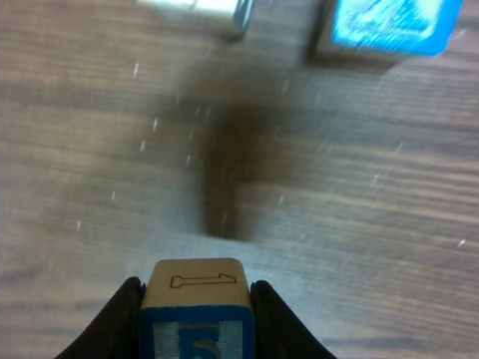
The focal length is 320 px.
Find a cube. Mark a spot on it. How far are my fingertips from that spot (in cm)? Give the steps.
Where the fingertips would meet: at (207, 297), depth ≈ 9.5 cm
Cube: at (196, 310), depth ≈ 7.4 cm
Ahead = object depth − fingertip depth = 7.4 − 9.5 = -2.1 cm
Right of the fingertips ≈ -0.2 cm
Down from the fingertips ≈ -0.5 cm
Straight-line distance = √(ahead² + right² + down²) = √((-2.1)² + (-0.2)² + (-0.5)²) = 2.2 cm
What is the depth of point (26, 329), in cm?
17.4
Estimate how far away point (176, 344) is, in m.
0.075
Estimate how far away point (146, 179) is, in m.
0.141
